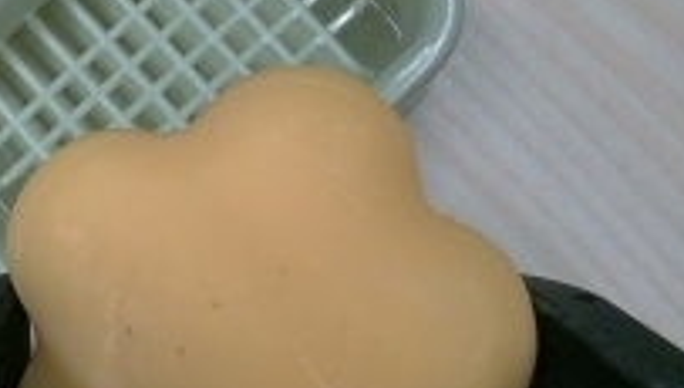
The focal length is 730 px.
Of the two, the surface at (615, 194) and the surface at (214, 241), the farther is the surface at (615, 194).
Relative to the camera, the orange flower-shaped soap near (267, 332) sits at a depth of 70 mm.
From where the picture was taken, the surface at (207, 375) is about 68 mm away.
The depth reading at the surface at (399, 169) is 78 mm.
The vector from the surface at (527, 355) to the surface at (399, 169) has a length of 23 mm.
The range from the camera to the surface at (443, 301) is 74 mm.
